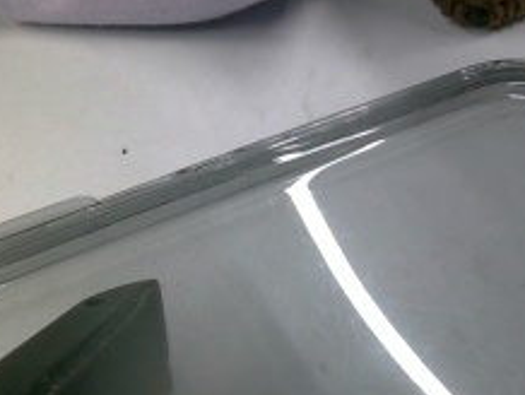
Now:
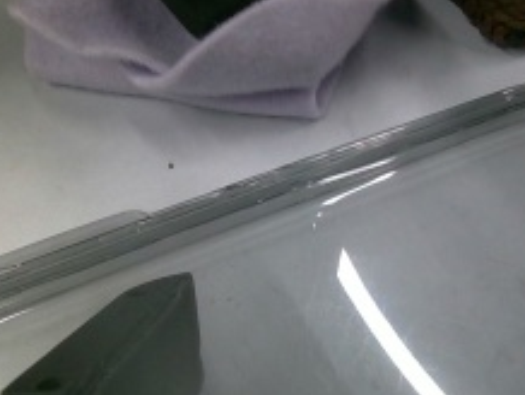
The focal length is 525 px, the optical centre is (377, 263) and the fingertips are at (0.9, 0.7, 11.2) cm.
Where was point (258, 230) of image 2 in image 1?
[212, 213]
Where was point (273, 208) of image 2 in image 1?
[227, 191]
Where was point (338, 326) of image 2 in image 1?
[307, 313]
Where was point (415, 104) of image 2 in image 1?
[372, 83]
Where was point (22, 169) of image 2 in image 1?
out of view
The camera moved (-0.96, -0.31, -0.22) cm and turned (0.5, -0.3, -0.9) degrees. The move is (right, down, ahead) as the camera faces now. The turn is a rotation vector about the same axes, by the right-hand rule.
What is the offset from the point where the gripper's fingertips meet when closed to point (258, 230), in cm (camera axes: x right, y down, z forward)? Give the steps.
Match in image 1: (212, 213)
Lens distortion: small
With the camera's turn undone = (212, 213) rotated by (-0.5, 0.3, 0.9) degrees = (216, 215)
Parallax in x = 216 − 258 = -42 px
Pixels from centre = 216 − 377 = -161 px
Depth = (focal length × move right − pixels from centre × move ahead) / parallax = (525 × (-0.96) − (-161) × (-0.22)) / (-42) = (-504 − 35.42) / (-42) = -539.42 / (-42) = 12.8 cm
Right of the camera = (x − centre x) × depth / focal length = (258 − 377) × 12.8 / 525 = -2.9 cm
Down from the camera = (y − centre y) × depth / focal length = (230 − 263) × 12.8 / 525 = -0.8 cm
Offset = (right, down, depth) − fingertips = (-2.9, -0.8, 12.8) − (0.9, 0.7, 11.2) = (-3.8, -1.5, 1.6) cm
Between the fingers? no
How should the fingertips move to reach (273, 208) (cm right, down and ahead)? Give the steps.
Match in image 1: (227, 191)
Lens distortion: small
With the camera's turn undone = (227, 191) rotated by (-0.5, 0.3, 0.9) degrees = (231, 193)
Parallax in x = 231 − 273 = -42 px
Pixels from centre = 231 − 377 = -146 px
Depth = (focal length × move right − pixels from centre × move ahead) / parallax = (525 × (-0.96) − (-146) × (-0.22)) / (-42) = (-504 − 32.12) / (-42) = -536.12 / (-42) = 12.8 cm
Right of the camera = (x − centre x) × depth / focal length = (273 − 377) × 12.8 / 525 = -2.5 cm
Down from the camera = (y − centre y) × depth / focal length = (208 − 263) × 12.8 / 525 = -1.3 cm
Offset = (right, down, depth) − fingertips = (-2.5, -1.3, 12.8) − (0.9, 0.7, 11.2) = (-3.4, -2.0, 1.6) cm
Between the fingers? no
